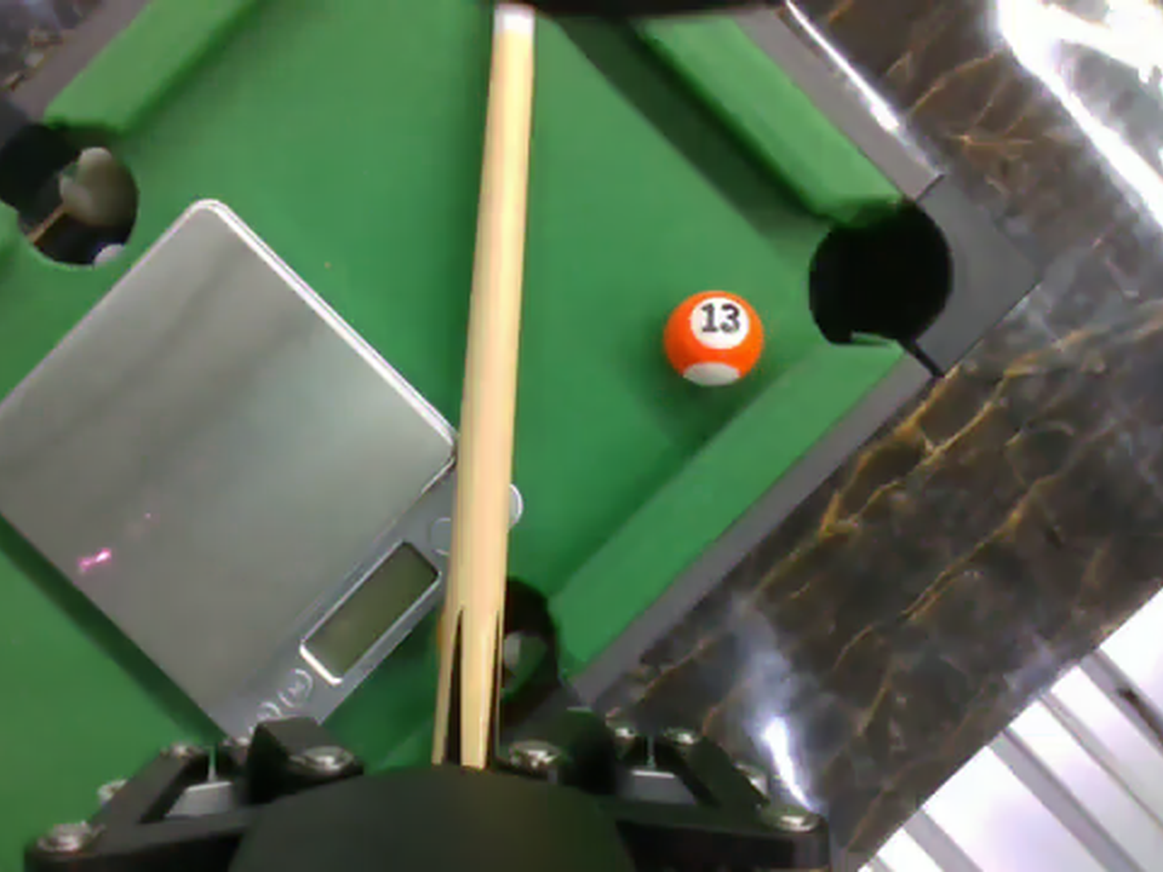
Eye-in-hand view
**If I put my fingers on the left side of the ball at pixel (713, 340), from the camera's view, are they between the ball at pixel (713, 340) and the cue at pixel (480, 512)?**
yes

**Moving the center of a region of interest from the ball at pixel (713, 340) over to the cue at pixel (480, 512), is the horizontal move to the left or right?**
left

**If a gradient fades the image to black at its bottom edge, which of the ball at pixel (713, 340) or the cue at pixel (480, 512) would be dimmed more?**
the cue

